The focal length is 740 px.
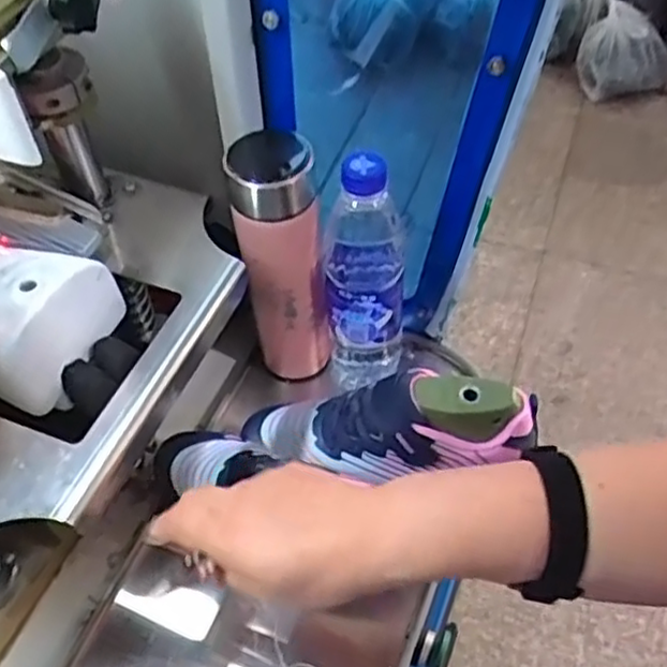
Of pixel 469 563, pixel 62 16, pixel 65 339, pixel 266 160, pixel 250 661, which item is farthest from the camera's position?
pixel 250 661

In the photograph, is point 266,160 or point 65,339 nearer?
point 65,339

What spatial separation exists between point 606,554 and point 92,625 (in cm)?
38.5

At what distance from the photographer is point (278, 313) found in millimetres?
612

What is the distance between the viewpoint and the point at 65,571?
1.853 feet

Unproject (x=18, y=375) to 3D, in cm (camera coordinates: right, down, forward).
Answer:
(-18.9, 2.6, 44.4)

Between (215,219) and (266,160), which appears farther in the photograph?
(215,219)

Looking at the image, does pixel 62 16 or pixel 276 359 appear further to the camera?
pixel 276 359

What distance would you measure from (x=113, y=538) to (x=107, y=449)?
0.629 feet

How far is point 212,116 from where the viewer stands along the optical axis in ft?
1.856

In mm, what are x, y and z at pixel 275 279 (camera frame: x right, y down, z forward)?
(-45, -42, 578)

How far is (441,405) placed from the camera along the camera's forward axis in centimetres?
53.3

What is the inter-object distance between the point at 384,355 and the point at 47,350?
0.296 m

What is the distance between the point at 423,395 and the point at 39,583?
32.7 centimetres

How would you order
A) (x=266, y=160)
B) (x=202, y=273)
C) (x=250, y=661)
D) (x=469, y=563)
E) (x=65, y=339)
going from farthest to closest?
(x=250, y=661), (x=266, y=160), (x=202, y=273), (x=65, y=339), (x=469, y=563)

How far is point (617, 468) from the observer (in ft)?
1.256

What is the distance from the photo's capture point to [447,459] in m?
0.552

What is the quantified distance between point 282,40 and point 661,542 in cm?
40.5

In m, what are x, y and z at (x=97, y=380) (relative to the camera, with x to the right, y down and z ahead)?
(-0.155, 0.031, 0.484)

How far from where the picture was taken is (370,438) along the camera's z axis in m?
0.559

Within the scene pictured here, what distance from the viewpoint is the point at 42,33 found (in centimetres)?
42.0

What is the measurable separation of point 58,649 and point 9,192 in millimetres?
333

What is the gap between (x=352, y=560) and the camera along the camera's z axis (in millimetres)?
380
